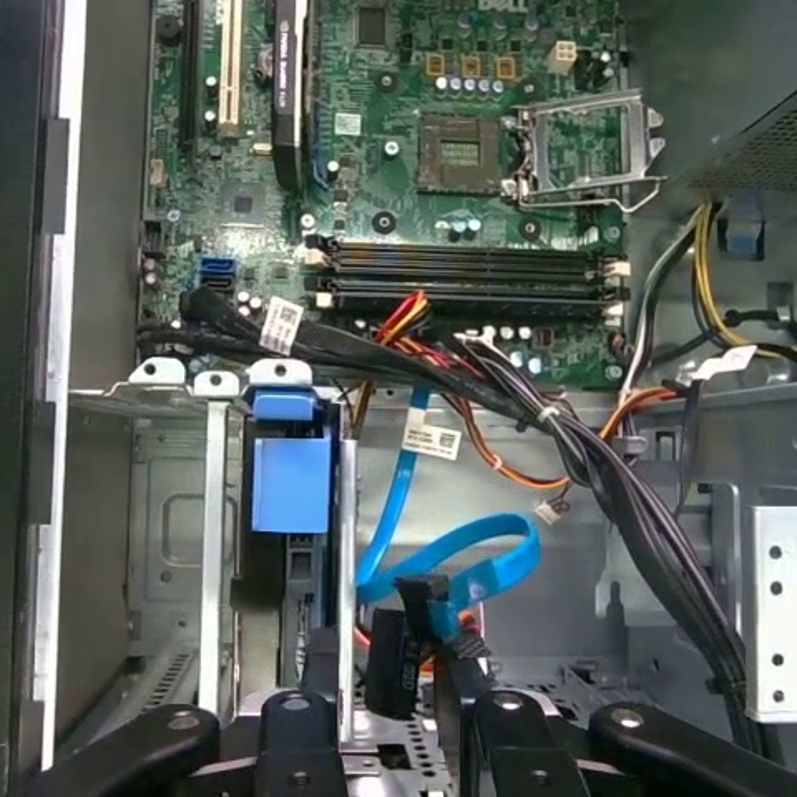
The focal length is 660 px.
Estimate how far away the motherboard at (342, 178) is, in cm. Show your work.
True span ≈ 23.6 cm
Opposite edges: (147, 166), (618, 195)
Span in pixels = √((618 − 147)² + (195 − 166)²) = 472 px
Depth = focal length × true span / span in pixels = 660 × 23.6 / 472 = 33.0 cm
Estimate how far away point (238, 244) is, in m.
0.329
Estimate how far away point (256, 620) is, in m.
0.186
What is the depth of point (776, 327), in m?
0.349
